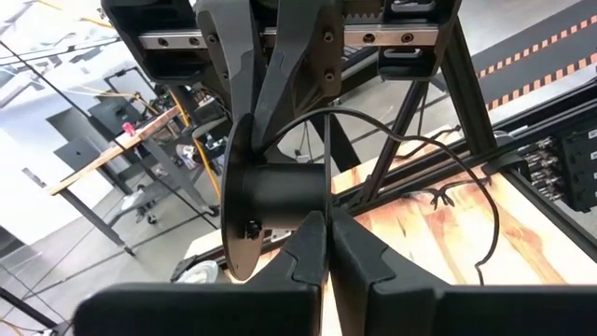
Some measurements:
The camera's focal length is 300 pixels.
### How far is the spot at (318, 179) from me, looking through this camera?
118mm

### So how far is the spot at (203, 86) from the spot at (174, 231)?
3139mm

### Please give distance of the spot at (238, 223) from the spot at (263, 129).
40mm

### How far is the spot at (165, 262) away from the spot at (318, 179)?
2826mm

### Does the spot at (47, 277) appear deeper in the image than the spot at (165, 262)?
yep

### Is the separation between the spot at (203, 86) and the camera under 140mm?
nope

